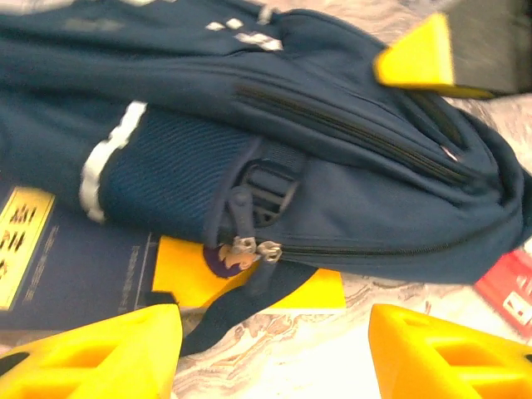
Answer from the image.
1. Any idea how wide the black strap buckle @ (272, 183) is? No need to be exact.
I'd say 3 cm.
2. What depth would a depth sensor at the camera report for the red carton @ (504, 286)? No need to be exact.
I'd say 30 cm.
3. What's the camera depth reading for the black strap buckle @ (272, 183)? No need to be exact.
It's about 19 cm away.
